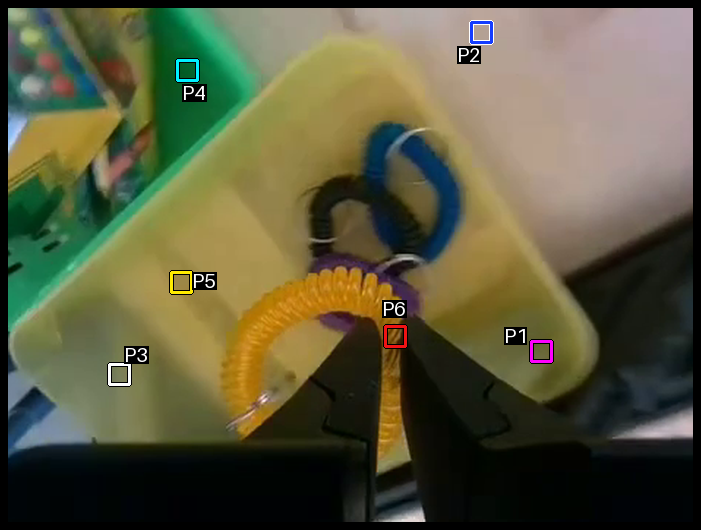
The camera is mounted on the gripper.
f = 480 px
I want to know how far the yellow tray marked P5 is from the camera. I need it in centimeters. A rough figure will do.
Maybe 24 centimeters.

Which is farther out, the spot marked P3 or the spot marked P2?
The spot marked P3.

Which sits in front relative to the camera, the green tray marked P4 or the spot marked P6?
It looks like the spot marked P6 is nearer.

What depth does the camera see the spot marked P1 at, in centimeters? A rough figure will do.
It's roughly 17 centimeters from the lens.

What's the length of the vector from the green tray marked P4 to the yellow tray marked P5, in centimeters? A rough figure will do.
About 10 centimeters, straight-line.

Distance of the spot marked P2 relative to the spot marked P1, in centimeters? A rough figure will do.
It's about 12 centimeters.

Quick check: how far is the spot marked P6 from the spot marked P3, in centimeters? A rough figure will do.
Around 17 centimeters, point to point.

